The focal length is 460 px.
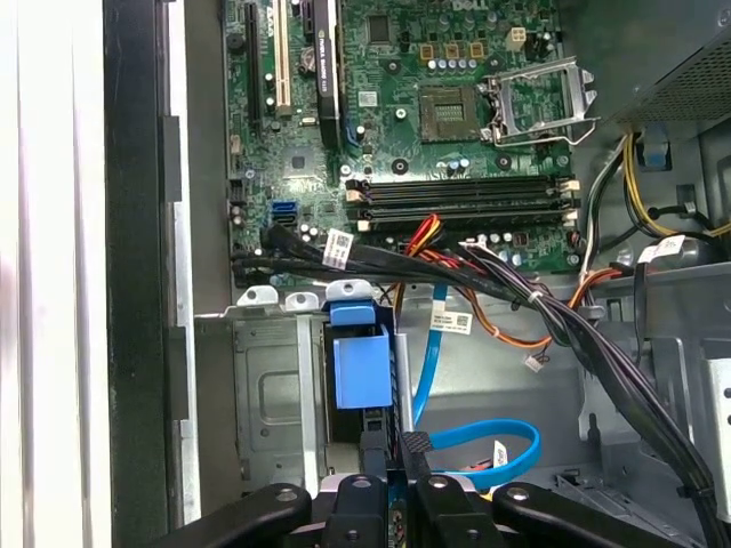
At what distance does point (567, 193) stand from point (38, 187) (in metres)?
0.379

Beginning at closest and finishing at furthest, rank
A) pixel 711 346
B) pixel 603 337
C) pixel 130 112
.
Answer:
pixel 130 112, pixel 711 346, pixel 603 337

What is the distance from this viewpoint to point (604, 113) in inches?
11.67

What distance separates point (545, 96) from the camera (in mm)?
330

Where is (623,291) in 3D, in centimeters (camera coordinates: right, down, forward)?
(15.7, 0.8, 27.1)

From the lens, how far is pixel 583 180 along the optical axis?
33.5cm

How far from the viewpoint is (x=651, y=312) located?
0.814 feet

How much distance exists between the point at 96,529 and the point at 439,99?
0.386 meters

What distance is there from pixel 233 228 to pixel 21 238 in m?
0.160

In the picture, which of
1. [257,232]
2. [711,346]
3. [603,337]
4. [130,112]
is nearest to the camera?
[130,112]

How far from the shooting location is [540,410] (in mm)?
326

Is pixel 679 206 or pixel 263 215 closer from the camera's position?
pixel 263 215

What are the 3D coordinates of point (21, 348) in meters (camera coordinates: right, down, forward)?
(-0.243, 0.050, 0.319)

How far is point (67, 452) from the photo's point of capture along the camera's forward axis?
314 millimetres

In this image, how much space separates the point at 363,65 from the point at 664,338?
0.262 m

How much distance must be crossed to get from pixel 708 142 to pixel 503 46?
0.171 m

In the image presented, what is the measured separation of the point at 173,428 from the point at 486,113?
289mm

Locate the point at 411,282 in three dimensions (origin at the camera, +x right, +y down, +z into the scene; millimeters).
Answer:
(27, 2, 254)

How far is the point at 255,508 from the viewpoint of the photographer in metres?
0.099

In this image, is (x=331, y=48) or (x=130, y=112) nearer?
(x=130, y=112)

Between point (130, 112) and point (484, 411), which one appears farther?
point (484, 411)

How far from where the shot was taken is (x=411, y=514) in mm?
116

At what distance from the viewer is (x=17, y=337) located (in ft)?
1.049
